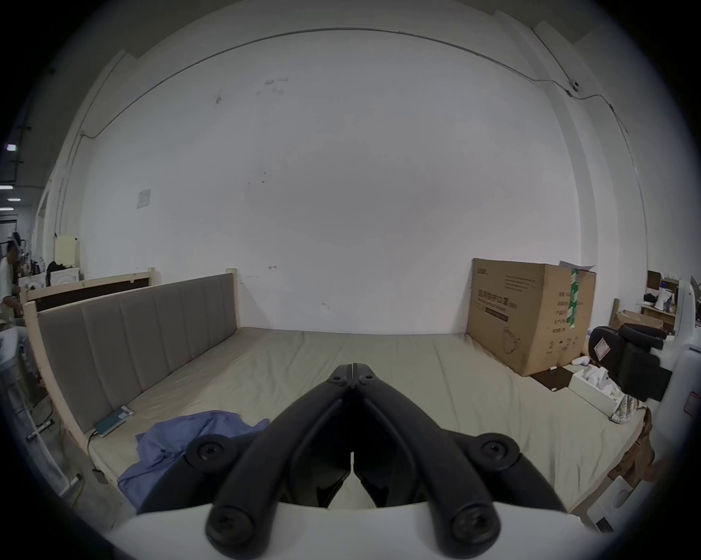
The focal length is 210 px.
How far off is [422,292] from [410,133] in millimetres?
1030

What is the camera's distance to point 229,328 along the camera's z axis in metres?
1.076

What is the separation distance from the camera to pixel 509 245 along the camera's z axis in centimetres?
116.4

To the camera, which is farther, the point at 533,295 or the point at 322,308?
the point at 322,308

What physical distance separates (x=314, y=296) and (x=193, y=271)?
36.28 inches

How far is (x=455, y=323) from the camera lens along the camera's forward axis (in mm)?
1238

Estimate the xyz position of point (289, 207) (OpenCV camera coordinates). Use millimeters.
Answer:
(-364, -437, 1159)

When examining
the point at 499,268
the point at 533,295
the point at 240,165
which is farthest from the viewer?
the point at 240,165

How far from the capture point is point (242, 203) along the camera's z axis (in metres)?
1.153

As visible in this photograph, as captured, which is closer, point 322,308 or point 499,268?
point 499,268

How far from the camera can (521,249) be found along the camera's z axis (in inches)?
45.78

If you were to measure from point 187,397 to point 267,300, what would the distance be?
79.6cm

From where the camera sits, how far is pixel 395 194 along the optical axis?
3.753 ft

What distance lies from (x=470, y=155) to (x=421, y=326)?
1211 mm

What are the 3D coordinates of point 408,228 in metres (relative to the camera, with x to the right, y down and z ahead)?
(0.337, -0.308, 1.169)

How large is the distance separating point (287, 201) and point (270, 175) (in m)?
0.216

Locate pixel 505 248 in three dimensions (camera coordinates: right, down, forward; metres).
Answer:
(1.068, -0.223, 1.168)

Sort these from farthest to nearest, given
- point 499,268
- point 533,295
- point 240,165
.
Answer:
point 240,165, point 499,268, point 533,295

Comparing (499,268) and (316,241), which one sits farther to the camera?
(316,241)

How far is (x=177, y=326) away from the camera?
0.658 metres

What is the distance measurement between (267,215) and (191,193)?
69.0 cm

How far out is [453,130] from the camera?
106.8 cm

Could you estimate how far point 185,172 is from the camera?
1.111 meters
